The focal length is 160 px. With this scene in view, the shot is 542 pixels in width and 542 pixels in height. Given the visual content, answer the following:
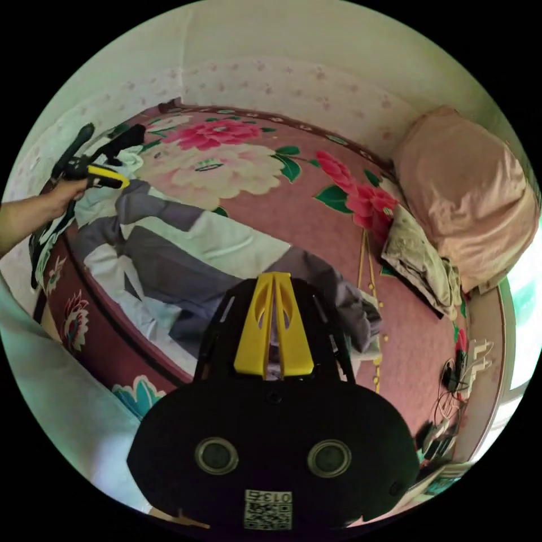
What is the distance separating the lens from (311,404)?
0.042 meters

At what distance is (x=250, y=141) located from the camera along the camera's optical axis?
61.9 centimetres

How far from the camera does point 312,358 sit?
0.206 feet

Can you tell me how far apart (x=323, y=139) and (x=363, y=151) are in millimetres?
373

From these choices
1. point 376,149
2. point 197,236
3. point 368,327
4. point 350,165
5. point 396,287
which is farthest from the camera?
point 376,149

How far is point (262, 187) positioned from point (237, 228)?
247 mm

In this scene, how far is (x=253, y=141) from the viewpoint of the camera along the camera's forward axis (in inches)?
24.44

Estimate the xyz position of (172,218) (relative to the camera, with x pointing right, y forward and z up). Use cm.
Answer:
(-20.6, 27.9, 11.9)

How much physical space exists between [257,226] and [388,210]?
617 millimetres

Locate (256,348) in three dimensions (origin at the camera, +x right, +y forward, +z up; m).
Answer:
(-0.007, 0.067, -0.032)

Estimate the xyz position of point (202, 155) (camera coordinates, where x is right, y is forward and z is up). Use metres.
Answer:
(-0.283, 0.504, 0.492)

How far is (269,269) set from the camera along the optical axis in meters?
0.279

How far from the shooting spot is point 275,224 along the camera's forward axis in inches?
15.48

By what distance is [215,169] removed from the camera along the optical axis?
1.526 ft

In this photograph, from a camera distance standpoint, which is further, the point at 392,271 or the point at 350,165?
the point at 350,165

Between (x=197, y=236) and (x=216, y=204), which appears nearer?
(x=197, y=236)

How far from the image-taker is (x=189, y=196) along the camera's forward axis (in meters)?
0.389

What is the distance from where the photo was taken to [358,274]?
0.382 metres

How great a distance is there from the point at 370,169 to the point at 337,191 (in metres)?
0.541

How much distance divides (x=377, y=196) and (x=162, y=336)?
3.035 ft

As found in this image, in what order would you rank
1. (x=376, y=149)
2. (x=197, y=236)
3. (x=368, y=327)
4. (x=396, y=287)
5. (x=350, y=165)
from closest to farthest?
(x=368, y=327)
(x=197, y=236)
(x=396, y=287)
(x=350, y=165)
(x=376, y=149)

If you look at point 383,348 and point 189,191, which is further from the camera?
point 189,191

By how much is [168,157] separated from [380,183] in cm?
107.2
